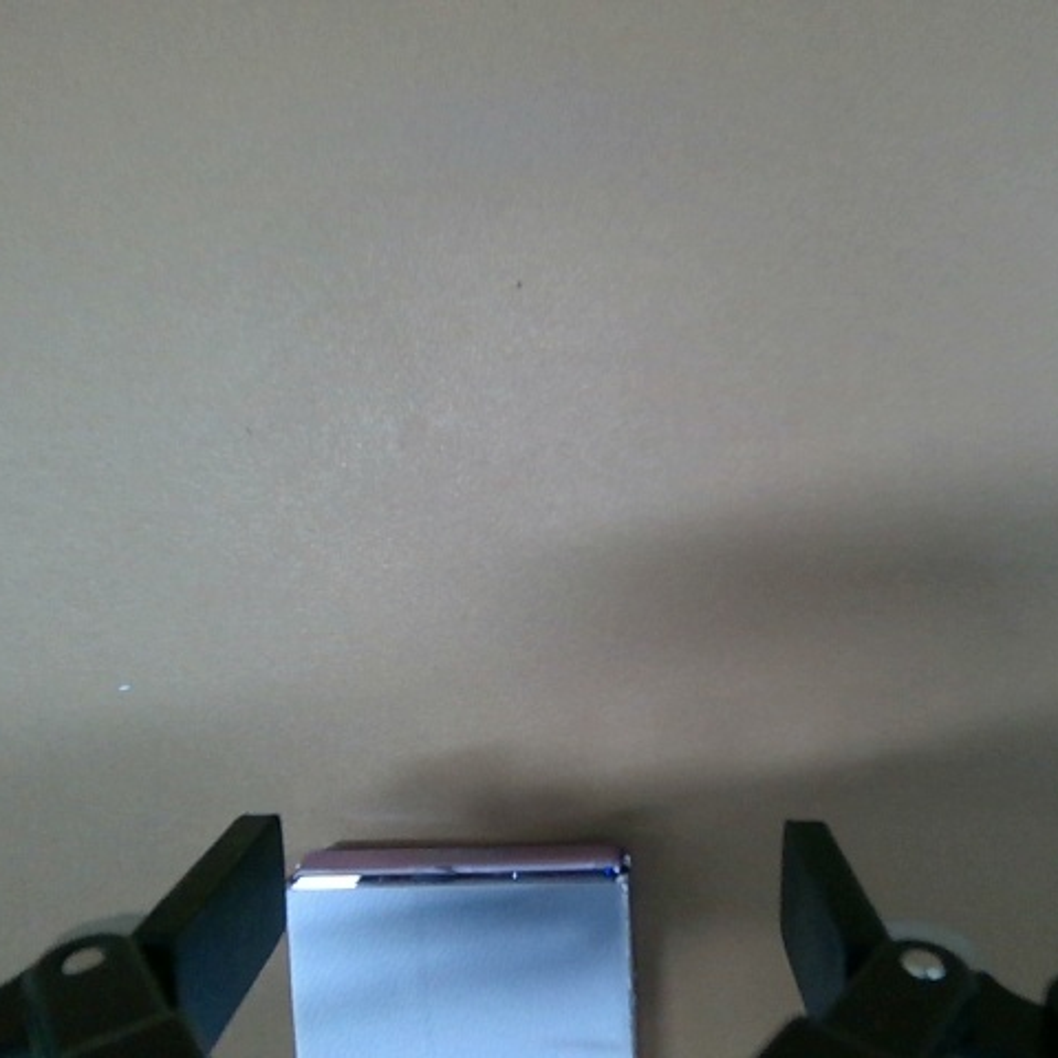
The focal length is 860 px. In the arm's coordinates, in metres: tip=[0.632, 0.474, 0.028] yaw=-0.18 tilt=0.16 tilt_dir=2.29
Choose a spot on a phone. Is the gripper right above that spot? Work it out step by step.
Phone: at (452, 948)
Where the gripper would land: (566, 792)
Error right in the image ≈ -0.022 m
Error up in the image ≈ -0.029 m
Image right, in the arm's axes = (cos(yaw), sin(yaw)) = (cos(-0.18), sin(-0.18)) = (0.984, -0.179)
Image up, in the arm's axes = (-sin(yaw), cos(yaw)) = (0.179, 0.984)
Move = error right × image right + error up × image up = -0.022 × (0.984, -0.179) + (-0.029) × (0.179, 0.984) = (-0.027, -0.025) m
New position = tip + move = (0.632, 0.474) + (-0.027, -0.025) = (0.605, 0.449) m
Distance to move = √((-0.027)² + (-0.025)²) = 0.037 m
Lined up (within 0.02 m)? 0.037 ≥ 0.02, so no
